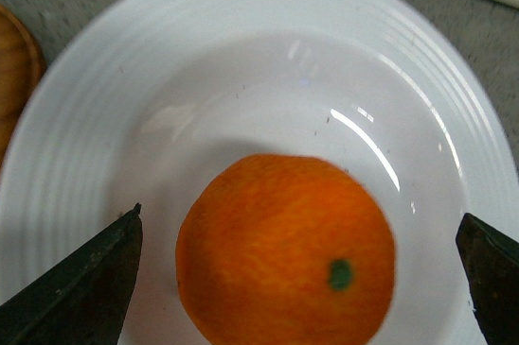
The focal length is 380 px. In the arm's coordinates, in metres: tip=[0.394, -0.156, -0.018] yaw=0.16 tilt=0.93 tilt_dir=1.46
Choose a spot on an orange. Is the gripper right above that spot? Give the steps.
Orange: at (285, 249)
Where the gripper would land: (299, 226)
Gap right in the picture ≈ -0.006 m
Gap up in the picture ≈ -0.007 m
Picture right, in the arm's axes = (cos(yaw), sin(yaw)) = (cos(0.16), sin(0.16)) = (0.987, 0.159)
Picture up, in the arm's axes = (-sin(yaw), cos(yaw)) = (-0.159, 0.987)
Move = gap right * picture right + gap up * picture up = -0.006 * (0.987, 0.159) + (-0.007) * (-0.159, 0.987) = (-0.005, -0.008) m
Goal = tip + move = (0.394, -0.156) + (-0.005, -0.008) = (0.389, -0.164) m
Distance to move = sqrt((-0.005)^2 + (-0.008)^2) = 0.009 m
Lined up (within 0.02 m)? 0.009 < 0.02, so yes
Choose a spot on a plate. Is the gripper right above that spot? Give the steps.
Plate: at (233, 58)
Where the gripper would land: (299, 226)
Gap right in the picture ≈ -0.012 m
Gap up in the picture ≈ 0.073 m
Picture right, in the arm's axes = (cos(yaw), sin(yaw)) = (cos(0.16), sin(0.16)) = (0.987, 0.159)
Picture up, in the arm's axes = (-sin(yaw), cos(yaw)) = (-0.159, 0.987)
Move = gap right * picture right + gap up * picture up = -0.012 * (0.987, 0.159) + 0.073 * (-0.159, 0.987) = (-0.023, 0.070) m
Goal = tip + move = (0.394, -0.156) + (-0.023, 0.070) = (0.371, -0.086) m
Distance to move = sqrt((-0.023)^2 + 0.070^2) = 0.074 m
Lined up (within 0.02 m)? 0.074 >= 0.02, so no
